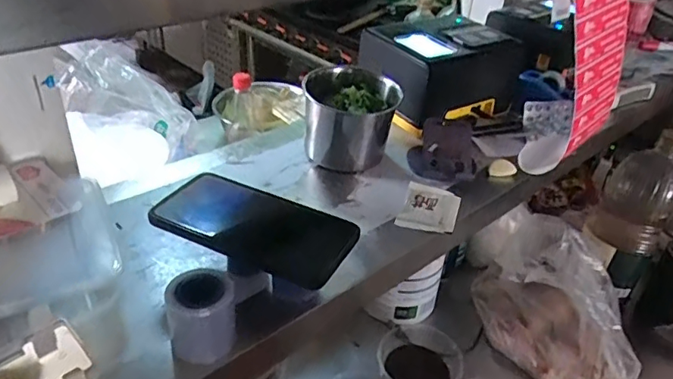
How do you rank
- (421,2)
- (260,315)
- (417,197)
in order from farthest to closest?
1. (421,2)
2. (417,197)
3. (260,315)

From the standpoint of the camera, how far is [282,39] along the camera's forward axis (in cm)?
185.9

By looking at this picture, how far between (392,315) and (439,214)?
29.0 cm

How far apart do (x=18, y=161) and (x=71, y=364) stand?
8.85 inches

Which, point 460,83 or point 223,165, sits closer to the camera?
point 223,165

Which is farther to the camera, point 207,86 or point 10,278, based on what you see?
point 207,86

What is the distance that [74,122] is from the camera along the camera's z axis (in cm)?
71.5

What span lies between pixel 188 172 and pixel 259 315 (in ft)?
0.728

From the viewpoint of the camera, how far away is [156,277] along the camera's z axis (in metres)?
0.453

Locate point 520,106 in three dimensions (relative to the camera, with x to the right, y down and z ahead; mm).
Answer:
(263, -119, 761)

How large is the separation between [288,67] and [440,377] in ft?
5.627

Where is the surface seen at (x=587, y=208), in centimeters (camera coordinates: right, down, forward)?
(48.7, 3.6, 103.1)

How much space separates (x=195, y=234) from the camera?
0.423 meters

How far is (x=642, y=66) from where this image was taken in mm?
906

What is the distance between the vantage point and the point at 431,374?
76.1cm

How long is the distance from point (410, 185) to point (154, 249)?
282 mm

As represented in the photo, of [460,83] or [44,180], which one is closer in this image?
[44,180]

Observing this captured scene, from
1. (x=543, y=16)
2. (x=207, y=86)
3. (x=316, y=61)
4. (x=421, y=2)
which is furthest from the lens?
(x=207, y=86)

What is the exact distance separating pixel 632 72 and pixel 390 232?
611mm

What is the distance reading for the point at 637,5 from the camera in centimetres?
99.9

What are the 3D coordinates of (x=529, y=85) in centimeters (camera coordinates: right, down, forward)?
(27.5, -14.8, 75.8)

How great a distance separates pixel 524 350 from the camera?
75.2 centimetres

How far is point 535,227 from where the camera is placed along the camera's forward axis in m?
0.815
